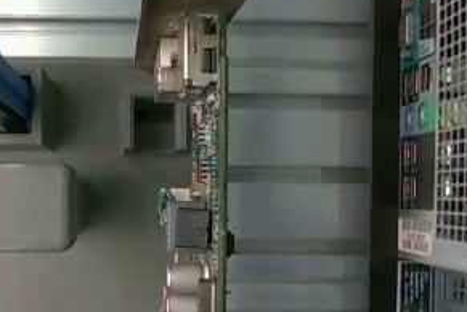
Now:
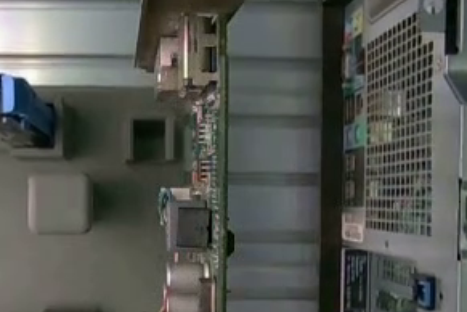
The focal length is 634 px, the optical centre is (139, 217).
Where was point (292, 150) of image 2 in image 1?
[332, 138]
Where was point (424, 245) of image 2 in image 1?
out of view
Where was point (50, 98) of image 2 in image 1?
[27, 70]
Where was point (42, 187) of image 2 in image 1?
[4, 184]
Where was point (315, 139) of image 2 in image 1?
[363, 123]
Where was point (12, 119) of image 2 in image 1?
out of view
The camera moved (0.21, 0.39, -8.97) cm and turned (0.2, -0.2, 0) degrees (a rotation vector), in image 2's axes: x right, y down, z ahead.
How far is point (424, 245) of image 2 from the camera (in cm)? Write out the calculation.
Same point in image 1: out of view, so can't triangulate
Estimated depth ≈ 30.5 cm
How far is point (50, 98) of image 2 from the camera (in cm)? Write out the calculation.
Same point in image 1: (27, 70)
Lens distortion: small
Without the rotation = (27, 70) rotated by (-0.2, 0.2, 0) degrees = (29, 72)
Shift in y = 72 - 98 = -26 px
Pixels from centre = 72 - 217 = -145 px
Depth = (focal length * move down - pixels from centre * move ahead) / shift = (634 * 0.39 - (-145) * (-8.97)) / (-26) = (247.26 - 1300.65) / (-26) = -1053.39 / (-26) = 40.5 cm
